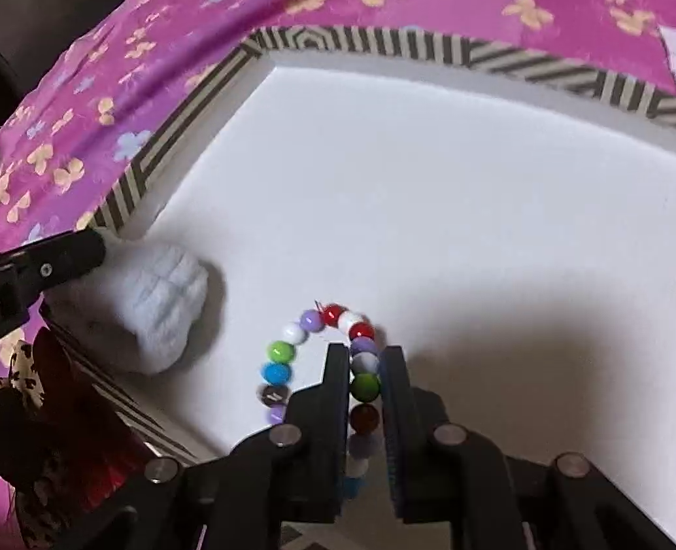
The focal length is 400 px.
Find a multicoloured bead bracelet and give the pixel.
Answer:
[311,337]

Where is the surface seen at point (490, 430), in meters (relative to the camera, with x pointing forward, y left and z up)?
(0.129, -0.054, -0.057)

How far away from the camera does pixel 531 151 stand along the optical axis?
17.3 centimetres

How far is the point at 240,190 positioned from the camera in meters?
0.214

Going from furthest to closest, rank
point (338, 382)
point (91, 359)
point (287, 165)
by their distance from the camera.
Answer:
point (287, 165) → point (91, 359) → point (338, 382)

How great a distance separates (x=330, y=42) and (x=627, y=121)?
17.8 cm

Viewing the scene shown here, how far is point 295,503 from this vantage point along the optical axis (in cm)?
6.8

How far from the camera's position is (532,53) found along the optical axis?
0.156 meters

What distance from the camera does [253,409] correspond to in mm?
157

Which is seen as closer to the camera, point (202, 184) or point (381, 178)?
point (381, 178)

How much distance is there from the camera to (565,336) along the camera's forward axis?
13.5cm

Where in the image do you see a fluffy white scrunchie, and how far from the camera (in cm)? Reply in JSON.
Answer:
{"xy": [154, 310], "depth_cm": 14.9}

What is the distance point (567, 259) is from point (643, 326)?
44 mm

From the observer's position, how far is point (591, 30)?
0.204 metres

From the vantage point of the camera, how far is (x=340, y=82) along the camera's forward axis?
23.2 cm

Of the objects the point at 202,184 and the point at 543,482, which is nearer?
the point at 543,482

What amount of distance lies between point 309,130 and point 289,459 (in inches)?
7.40

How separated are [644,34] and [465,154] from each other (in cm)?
20.3

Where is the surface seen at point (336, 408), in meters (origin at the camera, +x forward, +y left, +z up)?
(0.094, 0.001, -0.033)
